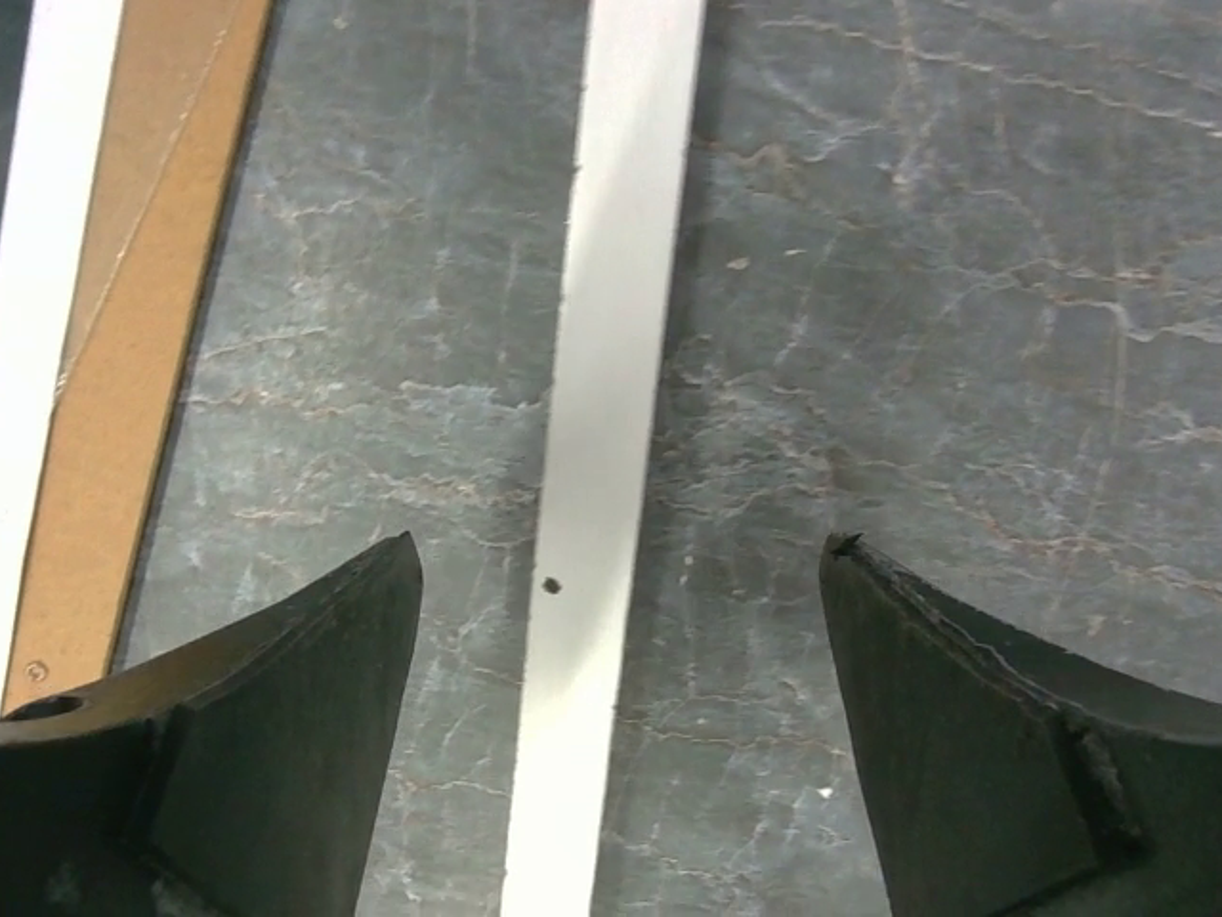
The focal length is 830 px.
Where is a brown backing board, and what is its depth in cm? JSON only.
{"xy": [189, 42], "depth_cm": 16.3}
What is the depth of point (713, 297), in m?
0.18
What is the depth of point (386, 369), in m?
0.18
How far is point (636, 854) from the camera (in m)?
0.20
